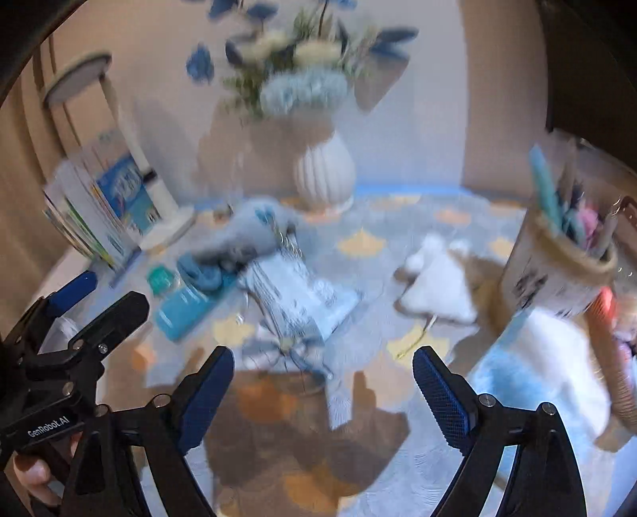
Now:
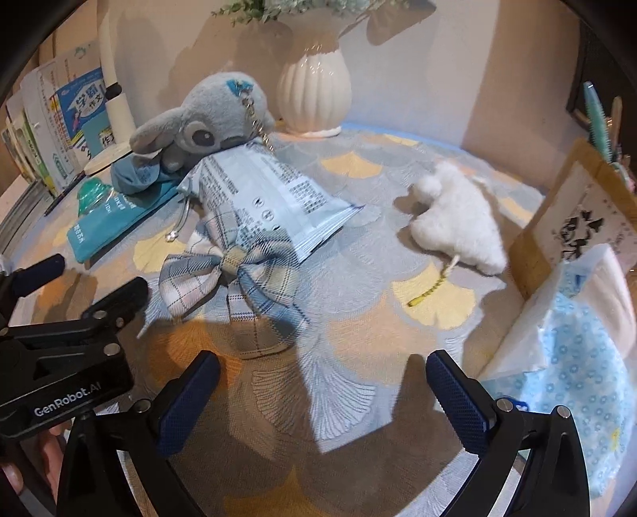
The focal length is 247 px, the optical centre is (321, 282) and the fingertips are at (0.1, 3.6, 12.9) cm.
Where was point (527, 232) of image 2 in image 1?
[498, 283]
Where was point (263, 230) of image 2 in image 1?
[301, 323]
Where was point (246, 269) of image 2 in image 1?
[294, 349]
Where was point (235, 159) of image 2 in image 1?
[276, 270]
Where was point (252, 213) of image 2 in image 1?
[293, 312]
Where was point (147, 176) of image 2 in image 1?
[212, 277]
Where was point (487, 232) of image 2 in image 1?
[457, 295]
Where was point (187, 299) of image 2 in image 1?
[261, 366]
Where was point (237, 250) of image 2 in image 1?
[288, 339]
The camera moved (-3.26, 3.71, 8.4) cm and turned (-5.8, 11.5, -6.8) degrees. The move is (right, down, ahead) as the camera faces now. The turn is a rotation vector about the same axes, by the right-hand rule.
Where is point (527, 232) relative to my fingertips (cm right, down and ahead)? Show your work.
Match in image 1: (498, 283)
Lens distortion: too large to triangulate
Depth by eye ≈ 14.0 cm
Right of the camera ≈ 16.2 cm
Down from the camera ≈ -3.9 cm
From the fingertips = (right, down, depth) − fingertips = (16.2, -3.9, 14.0) − (0.1, 3.6, 12.9) = (16.1, -7.5, 1.1) cm
If I closed now, would that point be between the fingertips? no
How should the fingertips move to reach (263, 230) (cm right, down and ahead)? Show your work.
Match in image 1: (301, 323)
Lens distortion: small
With the camera's turn undone = (301, 323) rotated by (5.8, -11.5, 6.8) degrees = (247, 293)
Shift in y = 293 − 230 = 63 px
Pixels from centre = 293 − 282 = 11 px
Depth = (focal length × move down − pixels from centre × move ahead) ÷ shift = (247 × 3.71 − 11 × 8.4) ÷ 63 = (916.37 − 92.4) ÷ 63 = 823.97 ÷ 63 = 13.1 cm
Right of the camera ≈ -3.2 cm
Down from the camera ≈ -2.9 cm
From the fingertips = (right, down, depth) − fingertips = (-3.2, -2.9, 13.1) − (0.1, 3.6, 12.9) = (-3.3, -6.5, 0.2) cm
If I closed now, would that point be between the fingertips? no
